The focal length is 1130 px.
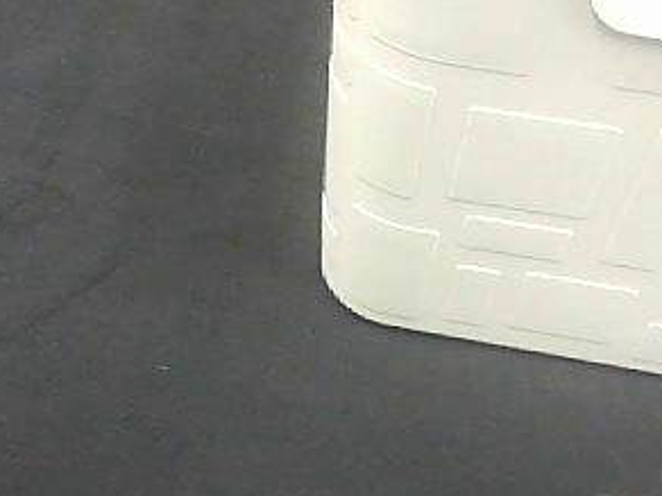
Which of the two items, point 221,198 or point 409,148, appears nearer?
point 409,148

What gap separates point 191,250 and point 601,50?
213 mm

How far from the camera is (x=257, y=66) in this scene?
0.576 m

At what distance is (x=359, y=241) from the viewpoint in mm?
426

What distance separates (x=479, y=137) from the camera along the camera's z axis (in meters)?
0.369

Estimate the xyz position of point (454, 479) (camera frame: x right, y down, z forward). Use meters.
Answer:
(0.045, 0.085, 0.420)

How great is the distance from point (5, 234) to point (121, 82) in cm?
11.4

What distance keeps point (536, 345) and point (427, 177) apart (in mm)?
102

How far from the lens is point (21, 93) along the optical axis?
0.547m

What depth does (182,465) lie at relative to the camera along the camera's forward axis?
0.413m

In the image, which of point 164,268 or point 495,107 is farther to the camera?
point 164,268

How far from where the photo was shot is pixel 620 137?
0.359 m

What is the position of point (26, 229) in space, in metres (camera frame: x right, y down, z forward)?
(-0.133, -0.008, 0.487)

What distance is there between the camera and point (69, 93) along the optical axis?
21.64 inches

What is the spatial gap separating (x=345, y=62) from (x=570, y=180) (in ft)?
0.270

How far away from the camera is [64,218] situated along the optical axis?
0.494 meters

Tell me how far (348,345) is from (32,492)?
0.450 ft

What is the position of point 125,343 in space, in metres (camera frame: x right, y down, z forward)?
(-0.082, 0.038, 0.450)

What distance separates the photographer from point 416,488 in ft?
1.362

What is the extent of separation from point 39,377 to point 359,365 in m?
0.126
